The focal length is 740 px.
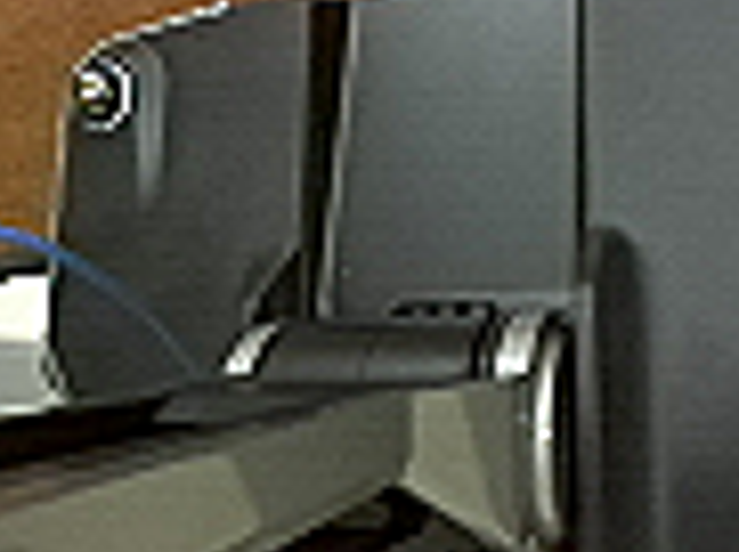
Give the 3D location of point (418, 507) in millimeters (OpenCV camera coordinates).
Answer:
(19, 89, 278)

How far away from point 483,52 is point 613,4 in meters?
0.101

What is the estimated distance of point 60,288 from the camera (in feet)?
1.935

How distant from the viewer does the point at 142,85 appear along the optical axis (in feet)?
1.871

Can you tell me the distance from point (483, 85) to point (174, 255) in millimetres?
246

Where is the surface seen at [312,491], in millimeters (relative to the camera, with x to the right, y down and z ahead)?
(-15, 59, 201)

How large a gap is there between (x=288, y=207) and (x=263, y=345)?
0.138 metres

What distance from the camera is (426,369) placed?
335 millimetres

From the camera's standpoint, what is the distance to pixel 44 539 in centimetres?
13.5

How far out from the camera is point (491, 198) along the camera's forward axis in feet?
1.523

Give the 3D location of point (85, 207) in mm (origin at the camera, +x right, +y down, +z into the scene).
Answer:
(-212, -51, 589)

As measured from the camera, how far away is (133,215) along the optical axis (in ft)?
1.853

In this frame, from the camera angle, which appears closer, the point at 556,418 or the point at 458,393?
the point at 458,393

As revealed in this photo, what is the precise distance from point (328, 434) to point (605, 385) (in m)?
0.216

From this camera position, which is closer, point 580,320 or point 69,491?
point 69,491

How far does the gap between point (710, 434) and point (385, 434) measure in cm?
20.8

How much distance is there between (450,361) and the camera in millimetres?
334

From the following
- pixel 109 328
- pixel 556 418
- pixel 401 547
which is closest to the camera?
pixel 401 547

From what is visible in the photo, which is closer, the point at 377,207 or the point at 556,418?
the point at 556,418

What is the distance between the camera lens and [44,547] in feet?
0.442

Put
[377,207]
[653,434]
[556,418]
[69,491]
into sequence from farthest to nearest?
[377,207] > [653,434] > [556,418] > [69,491]

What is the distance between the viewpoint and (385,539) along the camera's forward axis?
0.906ft

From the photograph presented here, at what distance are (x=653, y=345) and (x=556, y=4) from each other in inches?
9.49
